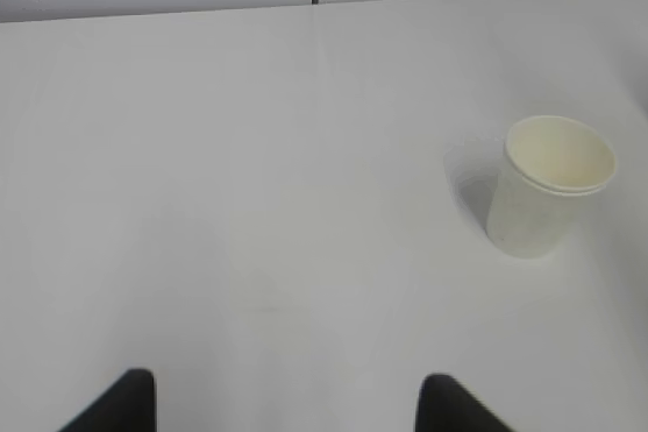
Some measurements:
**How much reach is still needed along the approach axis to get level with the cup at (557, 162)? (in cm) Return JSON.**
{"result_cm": 28.7}

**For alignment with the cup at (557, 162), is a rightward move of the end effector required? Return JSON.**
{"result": true}

